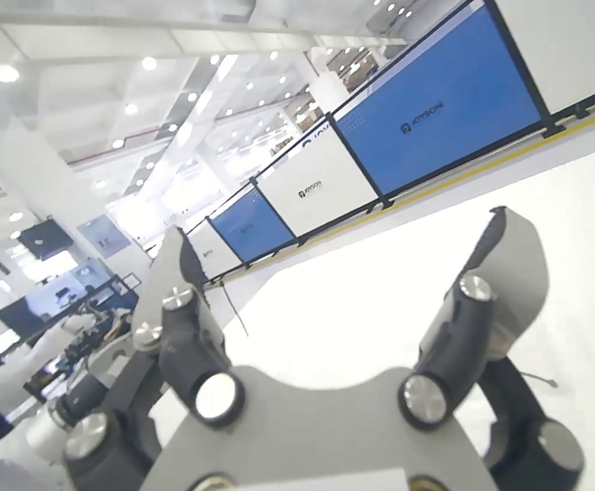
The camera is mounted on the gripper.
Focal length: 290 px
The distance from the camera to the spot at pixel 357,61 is 21.1 ft.
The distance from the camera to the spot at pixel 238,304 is 10.6 ft.
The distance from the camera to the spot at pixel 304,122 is 22.2 ft.
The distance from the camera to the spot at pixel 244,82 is 21.8 ft.
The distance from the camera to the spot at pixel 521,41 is 4.7 ft.
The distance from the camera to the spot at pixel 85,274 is 14.3 ft.
